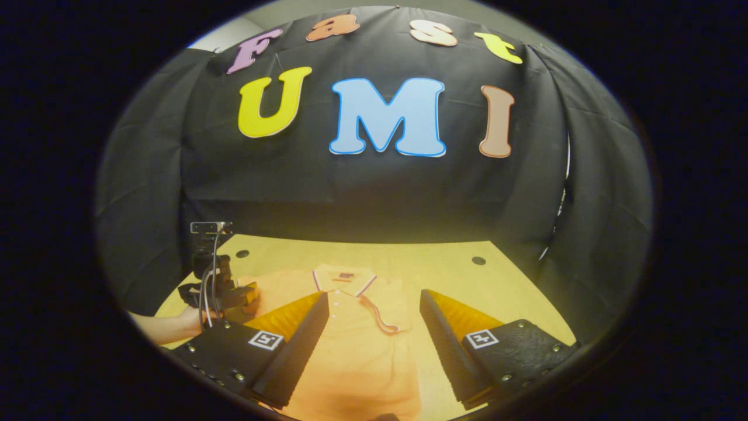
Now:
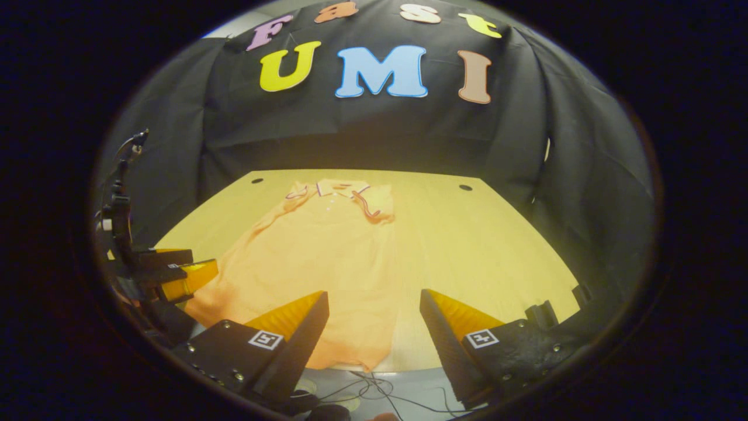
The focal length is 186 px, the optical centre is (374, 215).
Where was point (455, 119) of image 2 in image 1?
[472, 181]
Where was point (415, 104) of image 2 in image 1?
[429, 165]
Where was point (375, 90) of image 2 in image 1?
[380, 145]
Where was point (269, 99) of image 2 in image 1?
[251, 146]
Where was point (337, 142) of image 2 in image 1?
[333, 210]
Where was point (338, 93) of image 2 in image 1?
[333, 148]
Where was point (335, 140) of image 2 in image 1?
[331, 207]
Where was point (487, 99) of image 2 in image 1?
[508, 151]
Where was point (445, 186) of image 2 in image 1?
[457, 262]
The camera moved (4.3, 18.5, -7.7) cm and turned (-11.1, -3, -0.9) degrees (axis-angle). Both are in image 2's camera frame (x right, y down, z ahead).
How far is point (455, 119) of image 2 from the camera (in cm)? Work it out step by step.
Match in image 1: (472, 181)
Lens distortion: too large to triangulate
Estimated depth ≈ 56.4 cm
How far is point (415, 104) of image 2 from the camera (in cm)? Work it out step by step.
Match in image 1: (429, 165)
Lens distortion: too large to triangulate
Estimated depth ≈ 54.5 cm
